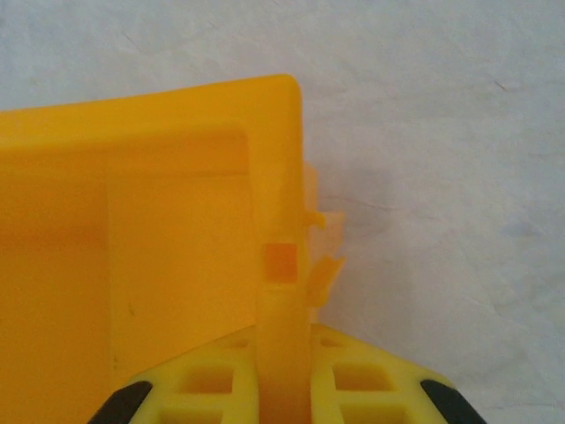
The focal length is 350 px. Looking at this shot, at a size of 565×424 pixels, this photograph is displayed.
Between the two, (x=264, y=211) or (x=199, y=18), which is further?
(x=199, y=18)

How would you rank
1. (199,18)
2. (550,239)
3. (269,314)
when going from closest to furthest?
(269,314) < (550,239) < (199,18)

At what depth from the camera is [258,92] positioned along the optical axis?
6.6 cm

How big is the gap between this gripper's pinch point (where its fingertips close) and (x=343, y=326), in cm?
7.8

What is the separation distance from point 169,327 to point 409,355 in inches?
4.31

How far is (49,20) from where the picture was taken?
0.612 ft

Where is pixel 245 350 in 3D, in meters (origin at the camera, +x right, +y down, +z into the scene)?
(-0.007, 0.030, 0.075)

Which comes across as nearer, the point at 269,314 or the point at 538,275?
the point at 269,314

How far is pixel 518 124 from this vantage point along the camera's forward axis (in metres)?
0.142

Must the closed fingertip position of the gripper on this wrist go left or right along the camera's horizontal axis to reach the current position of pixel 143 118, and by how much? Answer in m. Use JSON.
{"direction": "left", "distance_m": 0.030}

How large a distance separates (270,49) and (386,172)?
0.079m

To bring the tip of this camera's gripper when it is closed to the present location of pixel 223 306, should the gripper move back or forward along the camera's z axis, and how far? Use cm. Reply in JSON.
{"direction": "forward", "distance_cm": 5.8}

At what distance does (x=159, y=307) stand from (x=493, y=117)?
0.547 ft

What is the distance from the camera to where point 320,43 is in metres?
0.157

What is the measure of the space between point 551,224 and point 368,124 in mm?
86

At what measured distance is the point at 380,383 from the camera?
2.50 inches

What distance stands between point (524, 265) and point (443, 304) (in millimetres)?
37

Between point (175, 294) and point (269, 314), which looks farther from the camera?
point (175, 294)

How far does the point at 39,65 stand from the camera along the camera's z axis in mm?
190

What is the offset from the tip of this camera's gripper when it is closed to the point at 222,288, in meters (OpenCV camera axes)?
(-0.026, -0.002, 0.058)

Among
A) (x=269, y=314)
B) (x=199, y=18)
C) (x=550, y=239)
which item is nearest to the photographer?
(x=269, y=314)

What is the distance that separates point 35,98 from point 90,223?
0.314ft

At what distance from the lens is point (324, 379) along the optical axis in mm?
64

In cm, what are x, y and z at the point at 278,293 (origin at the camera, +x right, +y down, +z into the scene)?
(0.0, 1.5, 6.6)

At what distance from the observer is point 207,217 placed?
0.150 metres

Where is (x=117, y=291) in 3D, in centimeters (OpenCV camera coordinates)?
(-7.5, 3.7, 16.1)

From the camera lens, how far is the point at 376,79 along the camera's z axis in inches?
6.02
